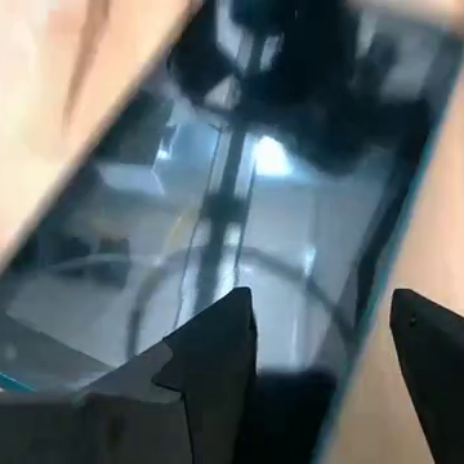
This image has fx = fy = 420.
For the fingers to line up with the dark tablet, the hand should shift 0.034 m to the left.
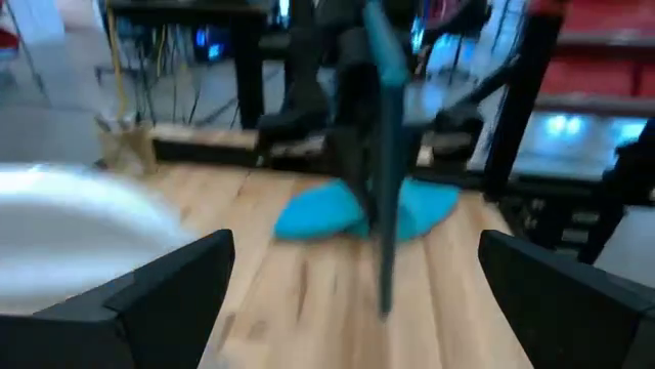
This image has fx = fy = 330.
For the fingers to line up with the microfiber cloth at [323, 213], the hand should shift 0.022 m to the left.
